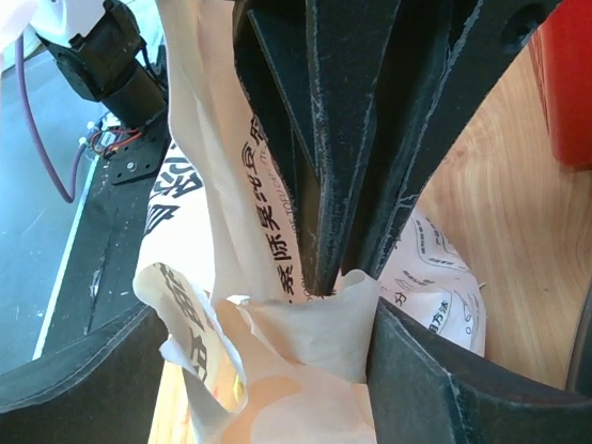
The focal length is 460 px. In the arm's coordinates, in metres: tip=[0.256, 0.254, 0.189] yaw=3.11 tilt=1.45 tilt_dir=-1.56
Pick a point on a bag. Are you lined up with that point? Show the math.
Bag: pixel (267, 345)
Spot straight below the gripper: (366, 422)
Error right in the picture ≈ 0.015 m (measured in the arm's xy plane; from this camera angle, the point appears left of the landing spot)
Error up in the picture ≈ -0.020 m (measured in the arm's xy plane; from this camera angle, the point appears above the landing spot)
Picture right, in the arm's axes = (cos(yaw), sin(yaw)) = (cos(3.11), sin(3.11)) = (-1.000, 0.032)
Picture up, in the arm's axes = (-sin(yaw), cos(yaw)) = (-0.032, -1.000)
Move = error right * picture right + error up * picture up = 0.015 * (-1.000, 0.032) + (-0.020) * (-0.032, -1.000) = (-0.014, 0.020) m
Goal = tip + move = (0.256, 0.254) + (-0.014, 0.020) = (0.242, 0.274) m
Length of the move = sqrt((-0.014)^2 + 0.020^2) = 0.024 m
Lined up (within 0.02 m)? 0.024 >= 0.02, so no
